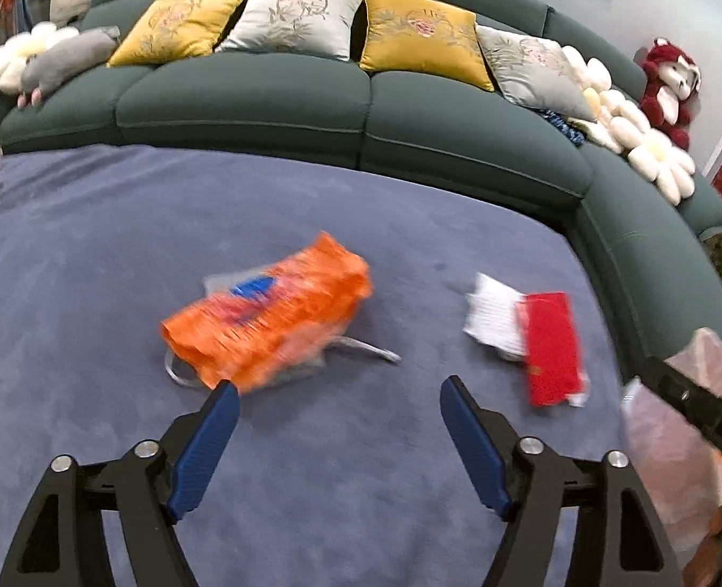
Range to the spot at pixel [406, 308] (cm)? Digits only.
27.1
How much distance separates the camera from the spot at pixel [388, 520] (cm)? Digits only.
17.0
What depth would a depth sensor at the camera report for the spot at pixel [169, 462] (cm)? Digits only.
6.5
